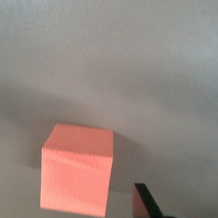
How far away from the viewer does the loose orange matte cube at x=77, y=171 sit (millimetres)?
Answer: 195 mm
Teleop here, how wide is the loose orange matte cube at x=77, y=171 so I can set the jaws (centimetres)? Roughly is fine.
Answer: 6 cm
